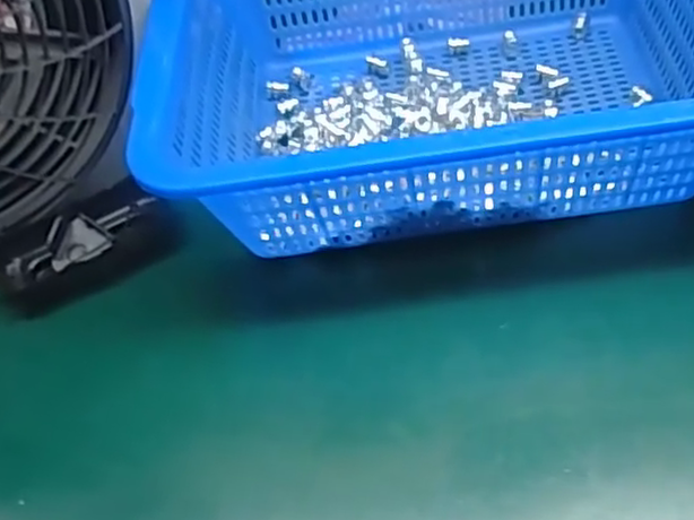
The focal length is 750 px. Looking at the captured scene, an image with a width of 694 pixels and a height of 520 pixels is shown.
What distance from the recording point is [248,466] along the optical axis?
0.386 m

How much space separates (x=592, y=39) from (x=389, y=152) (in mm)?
273

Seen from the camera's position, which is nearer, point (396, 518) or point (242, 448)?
point (396, 518)

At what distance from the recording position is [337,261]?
0.472 metres

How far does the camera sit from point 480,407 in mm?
382

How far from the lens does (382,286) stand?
18.62 inches

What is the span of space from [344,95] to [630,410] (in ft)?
0.992

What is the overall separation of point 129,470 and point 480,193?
239 mm

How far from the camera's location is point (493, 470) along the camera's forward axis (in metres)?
0.359

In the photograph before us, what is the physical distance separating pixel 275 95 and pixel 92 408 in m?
0.257

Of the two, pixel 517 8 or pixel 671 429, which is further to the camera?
pixel 517 8

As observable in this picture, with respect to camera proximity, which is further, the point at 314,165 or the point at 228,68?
the point at 228,68

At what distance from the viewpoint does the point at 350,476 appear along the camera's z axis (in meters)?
0.371

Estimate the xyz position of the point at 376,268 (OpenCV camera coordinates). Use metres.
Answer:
(0.020, 0.006, 0.474)

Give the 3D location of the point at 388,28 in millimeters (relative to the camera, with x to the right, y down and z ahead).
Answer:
(33, -175, 578)

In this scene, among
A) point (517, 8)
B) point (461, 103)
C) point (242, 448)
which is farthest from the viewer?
point (517, 8)

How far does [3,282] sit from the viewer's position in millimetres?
483

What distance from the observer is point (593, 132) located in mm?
357

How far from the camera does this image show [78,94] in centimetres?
51.8

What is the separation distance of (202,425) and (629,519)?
22.3 cm

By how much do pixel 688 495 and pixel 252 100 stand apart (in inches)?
15.30

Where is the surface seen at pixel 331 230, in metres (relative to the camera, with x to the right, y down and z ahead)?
(-0.008, -0.017, 0.439)

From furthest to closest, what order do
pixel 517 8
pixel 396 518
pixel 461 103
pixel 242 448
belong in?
pixel 517 8, pixel 461 103, pixel 242 448, pixel 396 518
